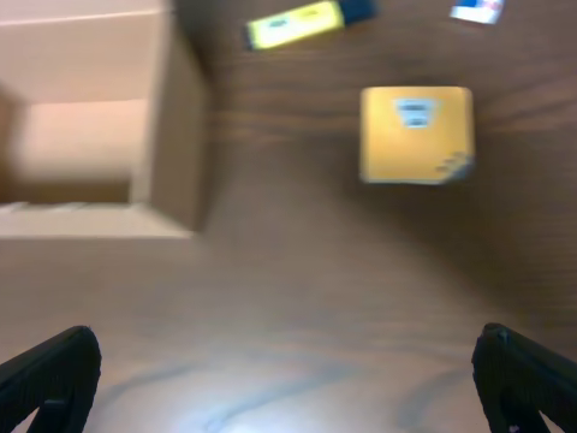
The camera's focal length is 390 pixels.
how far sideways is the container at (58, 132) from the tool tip left 0.21 meters
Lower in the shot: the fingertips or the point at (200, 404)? the point at (200, 404)
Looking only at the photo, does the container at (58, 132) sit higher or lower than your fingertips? higher
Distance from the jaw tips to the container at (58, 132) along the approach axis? roughly 0.28 meters
